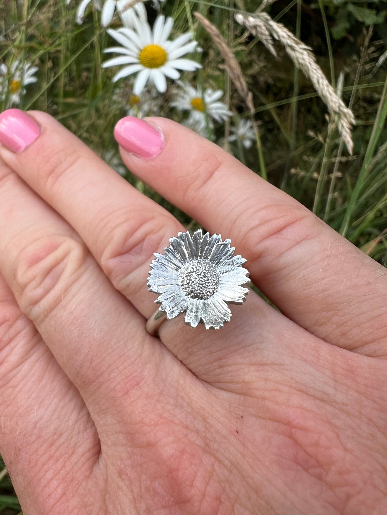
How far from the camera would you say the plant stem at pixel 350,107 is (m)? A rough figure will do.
0.31 metres.

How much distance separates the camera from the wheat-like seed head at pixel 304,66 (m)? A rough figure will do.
0.26 metres.

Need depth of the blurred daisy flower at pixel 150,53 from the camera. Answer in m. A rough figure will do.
0.32 metres.

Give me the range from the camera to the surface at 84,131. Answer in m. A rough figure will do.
0.35 metres.

